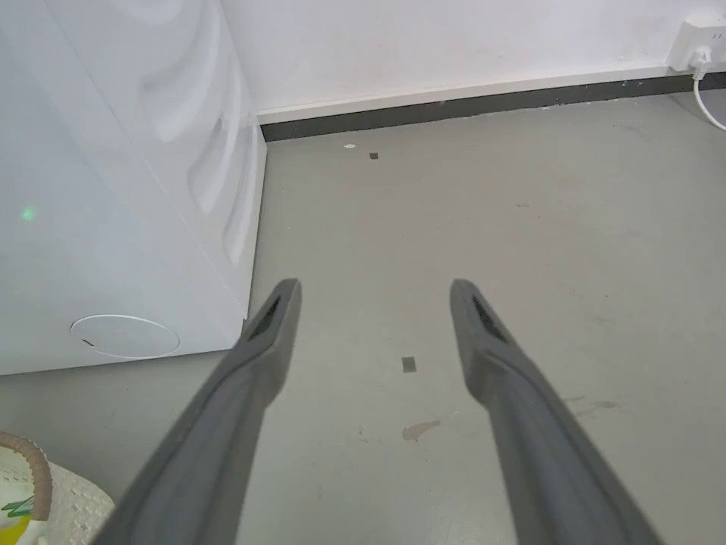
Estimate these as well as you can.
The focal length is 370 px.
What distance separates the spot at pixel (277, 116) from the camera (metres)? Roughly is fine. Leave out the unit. 0.77
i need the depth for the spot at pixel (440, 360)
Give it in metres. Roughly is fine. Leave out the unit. 0.48
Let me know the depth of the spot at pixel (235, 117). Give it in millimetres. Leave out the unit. 599
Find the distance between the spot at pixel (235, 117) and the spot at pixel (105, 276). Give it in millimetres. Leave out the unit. 363
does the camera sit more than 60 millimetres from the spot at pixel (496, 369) yes
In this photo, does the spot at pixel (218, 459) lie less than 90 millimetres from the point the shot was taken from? yes
